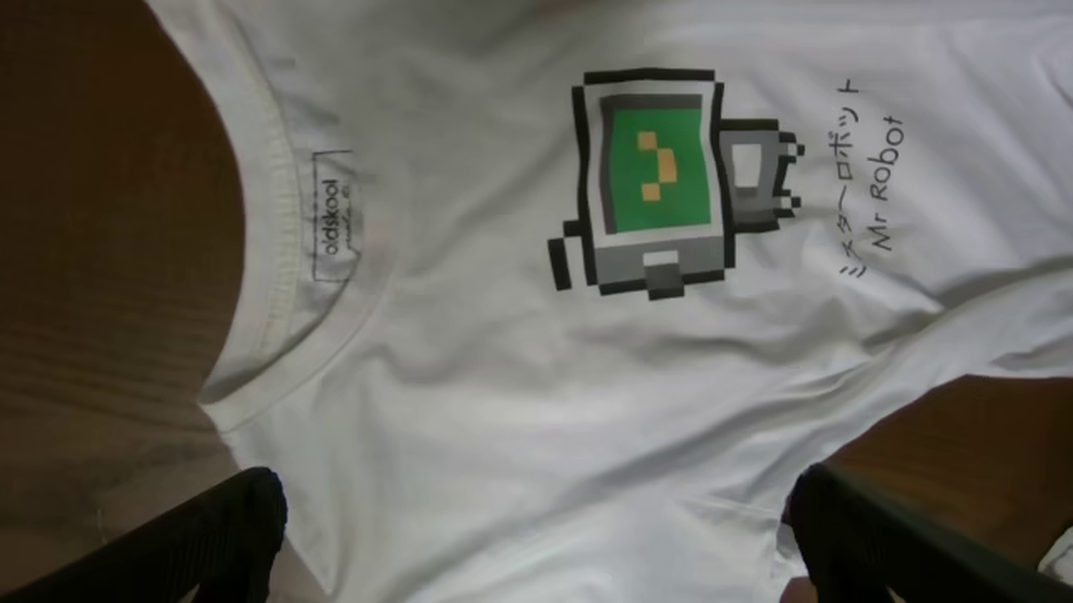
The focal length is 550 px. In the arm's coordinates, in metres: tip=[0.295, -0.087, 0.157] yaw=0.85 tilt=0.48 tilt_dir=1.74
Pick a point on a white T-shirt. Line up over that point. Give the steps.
White T-shirt: pixel (649, 228)
Spot straight below the gripper: (426, 342)
Offset right in the picture ~ 0.114 m
Offset up in the picture ~ 0.055 m
Picture right, in the arm's axes = (cos(yaw), sin(yaw)) = (cos(0.85), sin(0.85)) = (0.660, 0.751)
Picture up, in the arm's axes = (-sin(yaw), cos(yaw)) = (-0.751, 0.660)
Move = offset right * picture right + offset up * picture up = 0.114 * (0.660, 0.751) + 0.055 * (-0.751, 0.660) = (0.034, 0.122) m
New position = tip + move = (0.295, -0.087) + (0.034, 0.122) = (0.329, 0.035) m
Length of the move = sqrt(0.034**2 + 0.122**2) = 0.127 m
Already lined up (within 0.02 m)? 0.127 >= 0.02, so no
